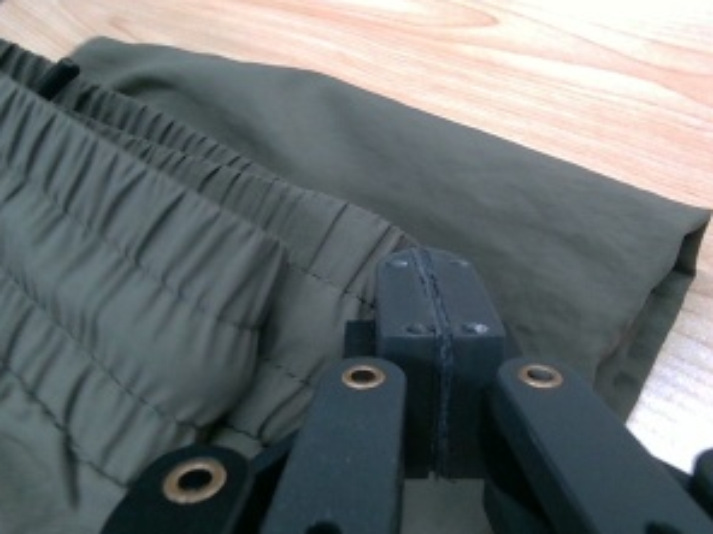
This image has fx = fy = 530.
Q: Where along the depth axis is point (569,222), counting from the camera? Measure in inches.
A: About 4.8 inches.
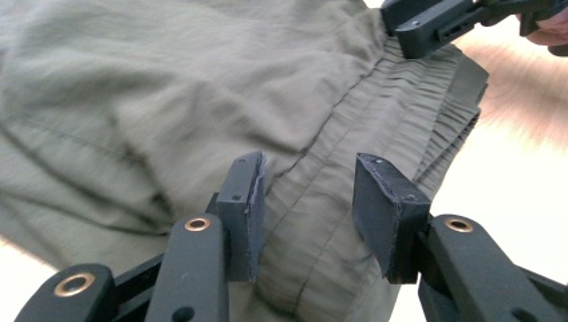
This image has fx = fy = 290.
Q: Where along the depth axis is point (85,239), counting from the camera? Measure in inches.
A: About 4.1 inches.
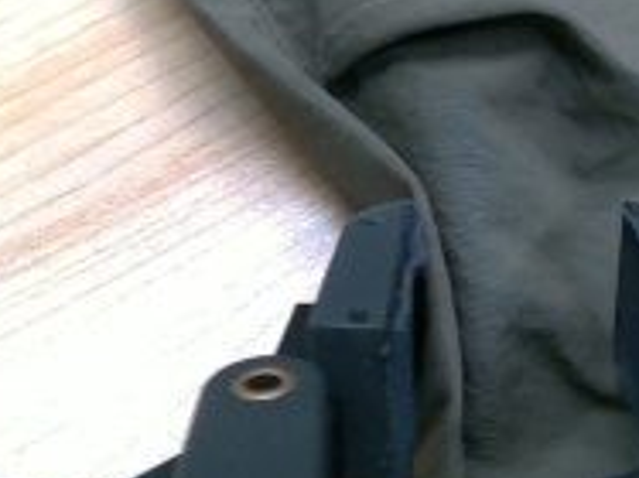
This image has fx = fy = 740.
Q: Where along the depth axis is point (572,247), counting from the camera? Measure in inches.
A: About 4.0 inches.
